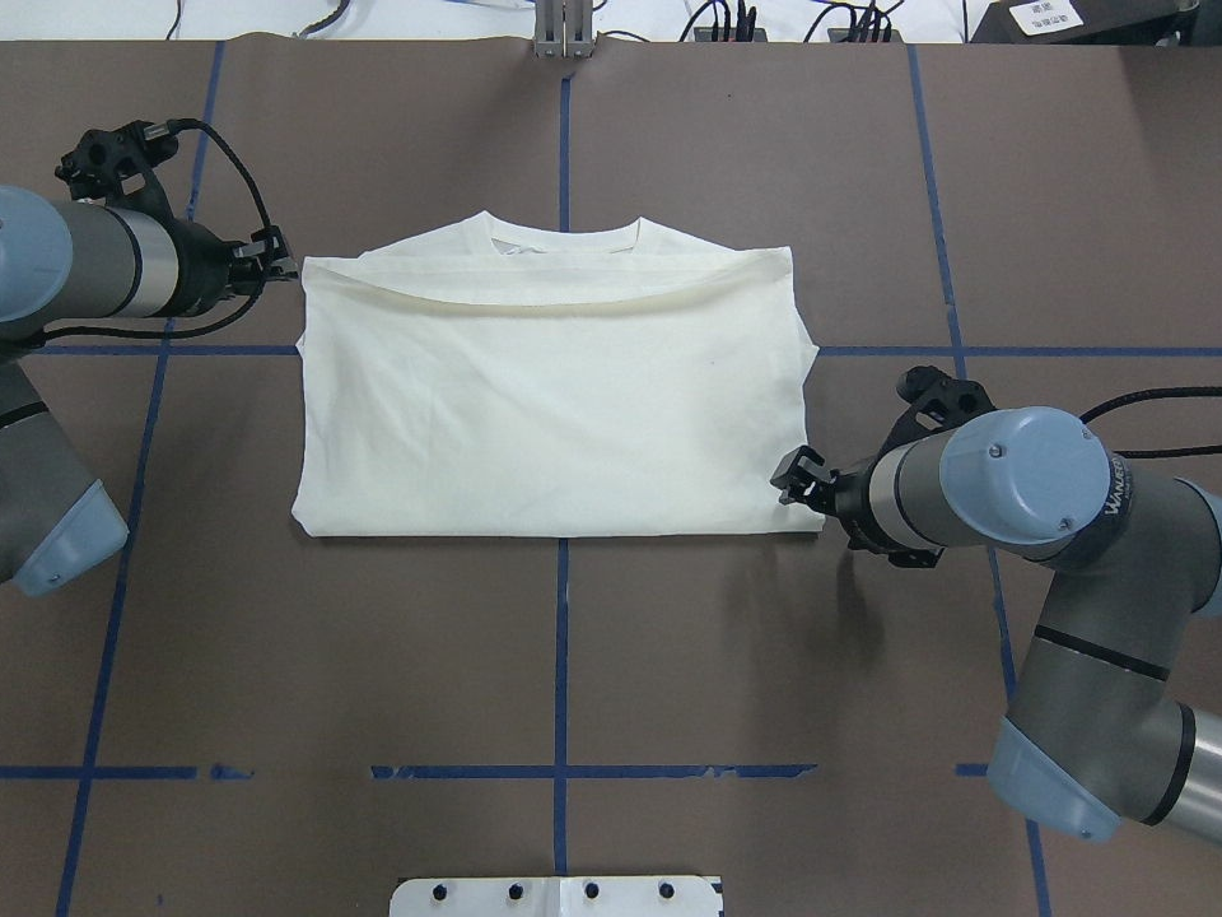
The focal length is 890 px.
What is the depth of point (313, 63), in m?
1.027
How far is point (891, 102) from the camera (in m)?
1.021
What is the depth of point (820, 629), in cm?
80.1
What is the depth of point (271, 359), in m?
0.894
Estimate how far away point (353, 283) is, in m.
0.906
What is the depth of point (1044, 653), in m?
0.540
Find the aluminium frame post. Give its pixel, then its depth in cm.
(563, 28), 99.1 cm
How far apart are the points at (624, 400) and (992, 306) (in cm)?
40.4
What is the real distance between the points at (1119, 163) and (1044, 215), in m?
0.110
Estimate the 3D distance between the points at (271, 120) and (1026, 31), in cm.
90.4
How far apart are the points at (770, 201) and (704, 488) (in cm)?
35.4
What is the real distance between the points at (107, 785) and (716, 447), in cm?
60.5
